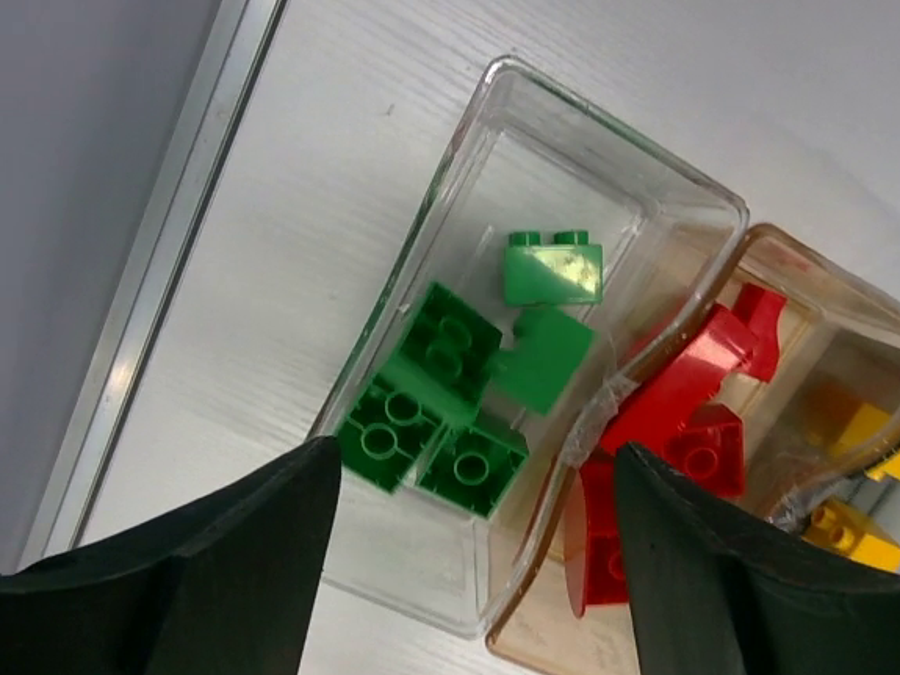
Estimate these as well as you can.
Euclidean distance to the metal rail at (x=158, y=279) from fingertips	6.0 inches
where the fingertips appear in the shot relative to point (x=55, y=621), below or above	above
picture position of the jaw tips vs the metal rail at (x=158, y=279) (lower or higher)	lower
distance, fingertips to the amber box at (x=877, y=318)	5.3 inches
